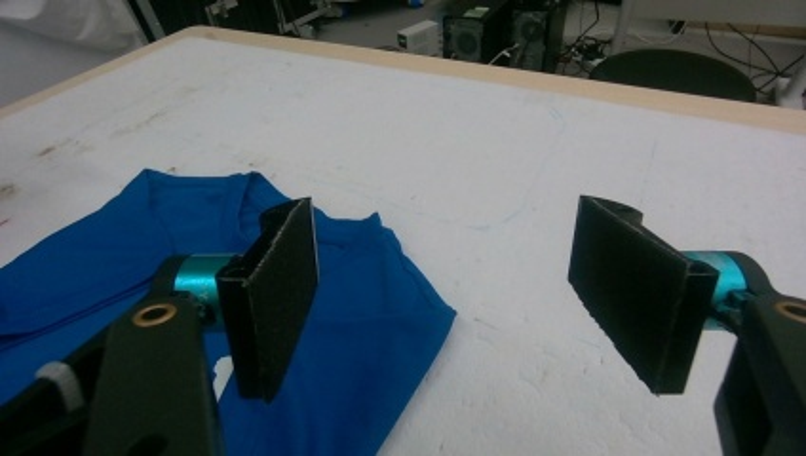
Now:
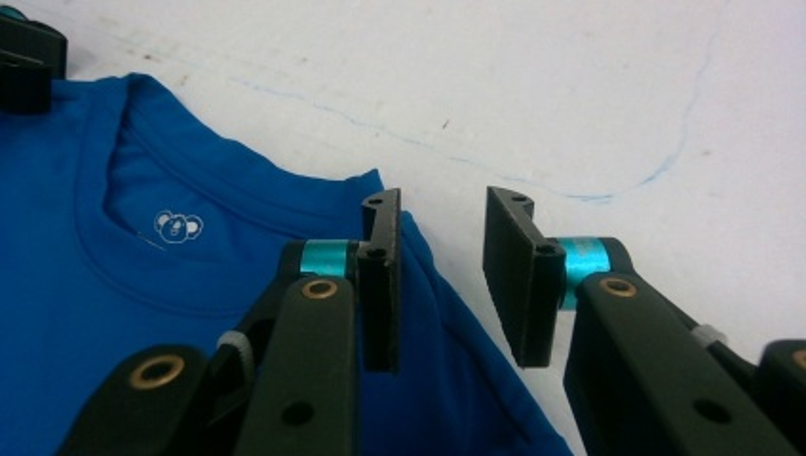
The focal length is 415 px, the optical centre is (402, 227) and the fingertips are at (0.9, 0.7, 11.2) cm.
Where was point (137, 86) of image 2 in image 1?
[252, 178]
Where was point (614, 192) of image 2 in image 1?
[492, 224]
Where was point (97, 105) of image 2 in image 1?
[233, 186]
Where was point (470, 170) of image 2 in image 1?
[424, 218]
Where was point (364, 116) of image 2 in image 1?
[371, 194]
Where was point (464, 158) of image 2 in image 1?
[421, 213]
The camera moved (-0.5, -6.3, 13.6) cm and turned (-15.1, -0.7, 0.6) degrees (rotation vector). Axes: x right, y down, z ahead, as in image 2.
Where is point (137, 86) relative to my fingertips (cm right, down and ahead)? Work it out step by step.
In image 1: (252, 178)
Lens distortion: small
Without the rotation = (252, 178) rotated by (15.1, 0.7, -0.6) degrees = (246, 63)
Parallax in x = 246 - 137 = 109 px
Pixels from centre = 246 - 402 = -156 px
Depth = (focal length * move right - pixels from centre * move ahead) / parallax = (415 * (-0.5) - (-156) * 13.6) / 109 = (-207.5 - (-2121.6)) / 109 = 1914.1 / 109 = 17.6 cm
Right of the camera = (x - centre x) * depth / focal length = (137 - 402) * 17.6 / 415 = -11.2 cm
Down from the camera = (y - centre y) * depth / focal length = (86 - 227) * 17.6 / 415 = -6.0 cm
From the fingertips = (right, down, depth) - fingertips = (-11.2, -6.0, 17.6) - (0.9, 0.7, 11.2) = (-12.1, -6.7, 6.4) cm
Between the fingers? no
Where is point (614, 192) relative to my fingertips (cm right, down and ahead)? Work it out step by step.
In image 1: (492, 224)
Lens distortion: small
Without the rotation = (492, 224) rotated by (15.1, 0.7, -0.6) degrees = (500, 111)
Parallax in x = 500 - 614 = -114 px
Pixels from centre = 500 - 402 = 98 px
Depth = (focal length * move right - pixels from centre * move ahead) / parallax = (415 * (-0.5) - 98 * 13.6) / (-114) = (-207.5 - 1332.8) / (-114) = -1540.3 / (-114) = 13.5 cm
Right of the camera = (x - centre x) * depth / focal length = (614 - 402) * 13.5 / 415 = 6.9 cm
Down from the camera = (y - centre y) * depth / focal length = (192 - 227) * 13.5 / 415 = -1.1 cm
From the fingertips = (right, down, depth) - fingertips = (6.9, -1.1, 13.5) - (0.9, 0.7, 11.2) = (6.0, -1.8, 2.3) cm
Between the fingers? no
